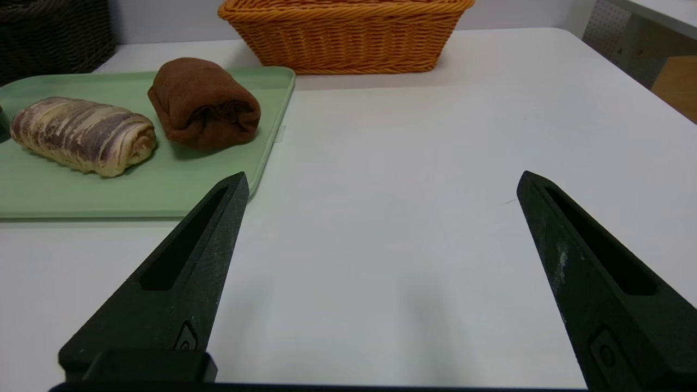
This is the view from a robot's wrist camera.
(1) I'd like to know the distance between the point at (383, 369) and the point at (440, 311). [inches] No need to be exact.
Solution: 2 inches
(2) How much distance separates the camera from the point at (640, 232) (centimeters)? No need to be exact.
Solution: 24 centimeters
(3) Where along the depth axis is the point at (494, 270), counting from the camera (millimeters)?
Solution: 223 millimeters
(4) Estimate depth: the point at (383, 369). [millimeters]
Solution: 181 millimeters
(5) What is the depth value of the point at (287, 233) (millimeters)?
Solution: 255 millimeters
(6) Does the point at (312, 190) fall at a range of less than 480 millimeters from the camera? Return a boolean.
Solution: True
